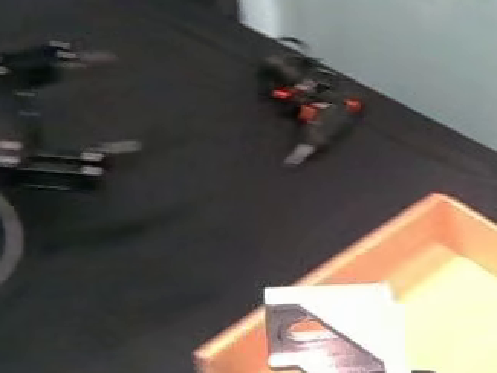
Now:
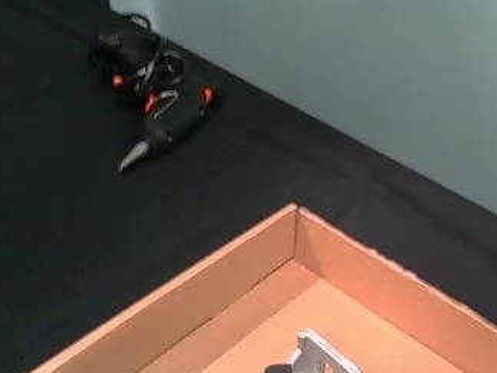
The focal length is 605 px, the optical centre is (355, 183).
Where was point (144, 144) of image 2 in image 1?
[308, 146]
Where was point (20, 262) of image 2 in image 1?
[225, 234]
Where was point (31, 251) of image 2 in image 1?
[231, 227]
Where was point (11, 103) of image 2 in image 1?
[196, 111]
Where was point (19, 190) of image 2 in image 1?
[214, 180]
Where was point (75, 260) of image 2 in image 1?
[266, 235]
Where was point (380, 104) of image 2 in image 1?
[487, 114]
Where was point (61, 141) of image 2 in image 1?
[240, 142]
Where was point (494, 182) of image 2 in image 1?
out of view
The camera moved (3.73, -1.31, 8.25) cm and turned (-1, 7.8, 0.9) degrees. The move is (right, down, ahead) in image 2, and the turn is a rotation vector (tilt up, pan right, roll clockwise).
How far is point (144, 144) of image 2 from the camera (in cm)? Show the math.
Match in image 1: (308, 146)
Lens distortion: small
Without the rotation = (308, 146) rotated by (1, -7.8, -0.9) degrees = (223, 136)
Parallax in x = 223 - 144 = 79 px
Pixels from centre = 223 - 355 = -132 px
Depth = (focal length * move right - pixels from centre * move ahead) / parallax = (605 * 3.73 - (-132) * 8.25) / 79 = (2256.65 - (-1089)) / 79 = 3345.65 / 79 = 42.4 cm
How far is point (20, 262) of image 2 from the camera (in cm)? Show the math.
Match in image 1: (225, 234)
Lens distortion: small
Without the rotation = (225, 234) rotated by (1, -7.8, -0.9) degrees = (137, 228)
Parallax in x = 137 - 20 = 117 px
Pixels from centre = 137 - 355 = -218 px
Depth = (focal length * move right - pixels from centre * move ahead) / parallax = (605 * 3.73 - (-218) * 8.25) / 117 = (2256.65 - (-1798.5)) / 117 = 4055.15 / 117 = 34.7 cm
